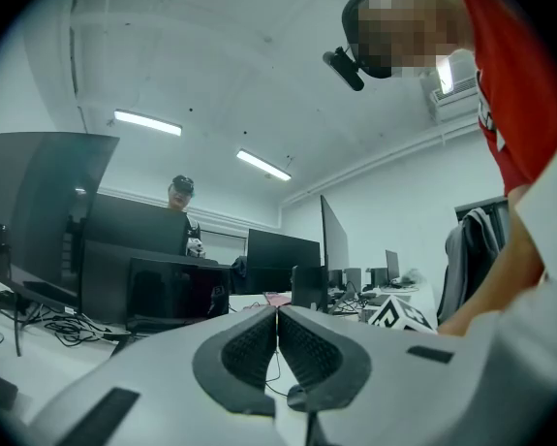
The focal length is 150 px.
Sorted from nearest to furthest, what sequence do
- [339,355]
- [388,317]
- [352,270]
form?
[339,355], [388,317], [352,270]

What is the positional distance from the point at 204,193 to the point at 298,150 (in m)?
2.45

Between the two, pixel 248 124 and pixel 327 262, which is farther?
pixel 248 124

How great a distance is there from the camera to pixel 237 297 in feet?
3.37

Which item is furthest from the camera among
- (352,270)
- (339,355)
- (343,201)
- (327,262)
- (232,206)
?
(232,206)

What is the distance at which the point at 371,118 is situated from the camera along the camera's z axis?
206.7 cm

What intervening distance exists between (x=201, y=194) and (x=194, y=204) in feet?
1.01

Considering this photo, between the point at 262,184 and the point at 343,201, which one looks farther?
the point at 262,184

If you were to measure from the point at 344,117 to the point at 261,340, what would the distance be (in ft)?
10.16

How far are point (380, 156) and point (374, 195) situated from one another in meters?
0.78

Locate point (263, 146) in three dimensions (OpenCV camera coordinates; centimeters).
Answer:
(-32.0, -163.2, 293.6)

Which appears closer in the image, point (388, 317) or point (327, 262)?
point (388, 317)

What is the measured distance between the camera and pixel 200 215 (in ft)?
10.19

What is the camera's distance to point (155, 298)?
307 mm

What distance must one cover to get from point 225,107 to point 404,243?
3806mm

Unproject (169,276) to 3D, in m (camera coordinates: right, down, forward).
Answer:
(-0.323, 0.156, 0.351)

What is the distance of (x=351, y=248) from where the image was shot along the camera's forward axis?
104.41 inches

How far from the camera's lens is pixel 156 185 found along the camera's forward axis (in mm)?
2742

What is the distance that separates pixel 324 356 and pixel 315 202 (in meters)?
3.72

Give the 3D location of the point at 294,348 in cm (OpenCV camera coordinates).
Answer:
(1.2, 8.1, 7.6)

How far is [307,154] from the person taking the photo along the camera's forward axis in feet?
9.99

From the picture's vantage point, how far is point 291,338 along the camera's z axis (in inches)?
3.23

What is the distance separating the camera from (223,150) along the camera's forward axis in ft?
9.85
